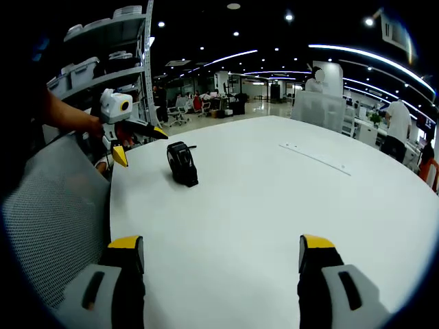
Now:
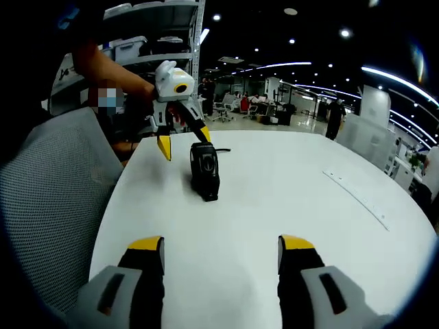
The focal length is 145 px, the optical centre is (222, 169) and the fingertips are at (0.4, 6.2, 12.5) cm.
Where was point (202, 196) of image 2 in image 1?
[185, 184]
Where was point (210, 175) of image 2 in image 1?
[188, 165]
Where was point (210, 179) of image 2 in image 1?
[188, 169]
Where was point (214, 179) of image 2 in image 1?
[191, 168]
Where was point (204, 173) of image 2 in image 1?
[183, 164]
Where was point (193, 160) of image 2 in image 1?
[172, 157]
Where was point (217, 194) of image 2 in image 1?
[197, 180]
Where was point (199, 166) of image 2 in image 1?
[178, 160]
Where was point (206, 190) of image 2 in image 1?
[188, 178]
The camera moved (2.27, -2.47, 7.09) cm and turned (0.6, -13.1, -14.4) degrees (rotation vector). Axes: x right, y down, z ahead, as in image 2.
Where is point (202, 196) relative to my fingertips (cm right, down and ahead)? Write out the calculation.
Match in image 1: (185, 184)
Lens distortion: small
Without the rotation = (185, 184) rotated by (-0.6, 13.1, 14.4) degrees = (216, 180)
Shift in y = 180 − 196 = -16 px
Pixels from centre = 180 − 169 = 11 px
Depth = (focal length × move down − pixels from centre × move ahead) / shift = (145 × (-2.47) − 11 × 7.09) / (-16) = (-358.15 − 77.99) / (-16) = -436.14 / (-16) = 27.3 cm
Right of the camera ≈ -3.9 cm
Down from the camera ≈ 5.2 cm
Offset = (right, down, depth) − fingertips = (-3.9, 5.2, 27.3) − (0.4, 6.2, 12.5) = (-4.3, -1.0, 14.8) cm
Between the fingers? no
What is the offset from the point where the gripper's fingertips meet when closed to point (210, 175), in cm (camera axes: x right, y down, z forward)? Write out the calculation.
Match in image 1: (188, 165)
Lens distortion: small
Without the rotation = (188, 165) rotated by (-0.6, 13.1, 14.4) degrees = (223, 163)
Shift in x = 223 − 210 = 13 px
Pixels from centre = 223 − 222 = 1 px
Depth = (focal length × move right − pixels from centre × move ahead) / shift = (145 × 2.27 − 1 × 7.09) / 13 = (329.15 − 7.09) / 13 = 322.06 / 13 = 24.8 cm
Right of the camera = (x − centre x) × depth / focal length = (210 − 222) × 24.8 / 145 = -2.1 cm
Down from the camera = (y − centre y) × depth / focal length = (175 − 169) × 24.8 / 145 = 1.0 cm
Offset = (right, down, depth) − fingertips = (-2.1, 1.0, 24.8) − (0.4, 6.2, 12.5) = (-2.5, -5.2, 12.3) cm
Between the fingers? no
